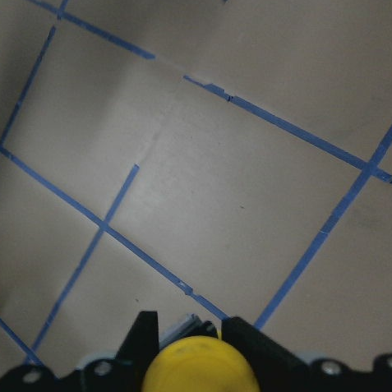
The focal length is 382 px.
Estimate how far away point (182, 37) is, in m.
0.505
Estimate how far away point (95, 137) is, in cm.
55.9
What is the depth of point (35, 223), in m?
0.604
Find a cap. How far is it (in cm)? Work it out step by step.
Pixel: (201, 366)
Endpoints: (150, 364), (249, 364)
Apparent size = 249 - 150 = 99 px
Real size ~ 3.4 cm
Depth = focal length * real size / apparent size = 382 * 3.4 / 99 = 13.1 cm
